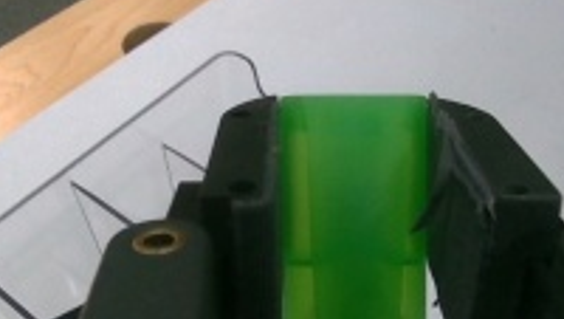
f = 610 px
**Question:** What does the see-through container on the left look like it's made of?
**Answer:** Clear plastic

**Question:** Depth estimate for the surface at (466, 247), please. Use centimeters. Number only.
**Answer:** 8.4

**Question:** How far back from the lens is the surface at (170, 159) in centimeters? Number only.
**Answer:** 25.5

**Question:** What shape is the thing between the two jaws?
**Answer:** Roughly rectangular and block-like

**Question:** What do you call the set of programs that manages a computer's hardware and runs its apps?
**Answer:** The operating system

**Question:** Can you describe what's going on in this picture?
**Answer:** A black gripper has its two jaws on either side of a translucent green object. Behind it is a white surface with a clear divided container on the left, and a strip of wood shows in the top left corner.

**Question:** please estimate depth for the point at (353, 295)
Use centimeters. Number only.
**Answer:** 8.6

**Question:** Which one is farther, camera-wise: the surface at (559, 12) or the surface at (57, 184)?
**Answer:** surface at (559, 12)

